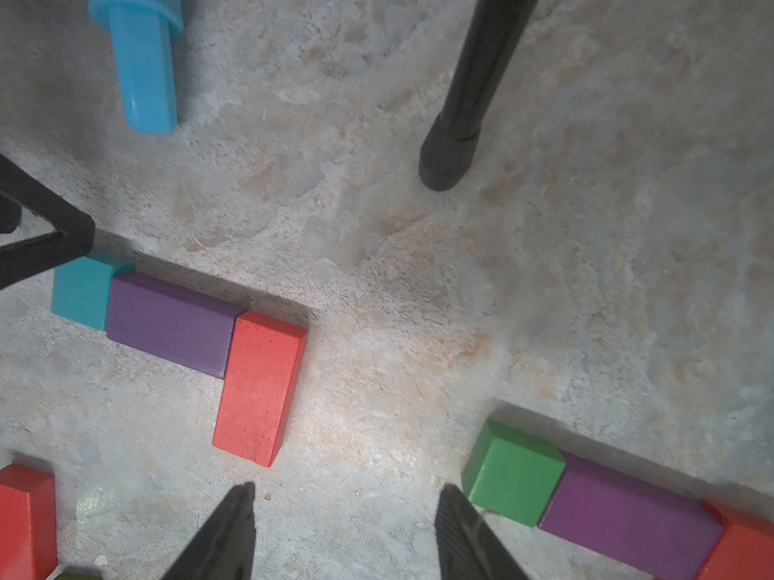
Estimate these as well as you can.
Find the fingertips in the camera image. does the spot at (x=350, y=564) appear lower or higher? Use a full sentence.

In the camera image, the spot at (x=350, y=564) appears lower than the fingertips.

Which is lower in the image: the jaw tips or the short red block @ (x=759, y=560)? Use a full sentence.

In the image, the short red block @ (x=759, y=560) appears lower than the jaw tips.

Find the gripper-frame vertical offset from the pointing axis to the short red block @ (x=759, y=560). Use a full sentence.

In the eye-in-hand camera, the up/down gap between the gripper's aim and the short red block @ (x=759, y=560) is 0.054 m down.

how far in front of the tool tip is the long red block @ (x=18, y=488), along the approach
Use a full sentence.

The long red block @ (x=18, y=488) lies ahead of the gripper tips, along the gripper axis, by 0.064 m.

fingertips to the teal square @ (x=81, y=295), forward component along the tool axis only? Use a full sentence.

The fingertips would draw level with the teal square @ (x=81, y=295) after a forward move of 0.082 m.

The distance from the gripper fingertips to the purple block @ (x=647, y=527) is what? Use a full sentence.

Distance from the claw tips to the purple block @ (x=647, y=527) is estimated at 0.131 m.

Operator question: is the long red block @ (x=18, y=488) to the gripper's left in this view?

Yes

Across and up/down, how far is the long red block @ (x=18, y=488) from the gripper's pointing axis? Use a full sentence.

The alignment correction needed for the long red block @ (x=18, y=488) in the end effector's frame is 0.179 m left and 0.086 m down.

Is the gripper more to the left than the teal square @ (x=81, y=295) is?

No

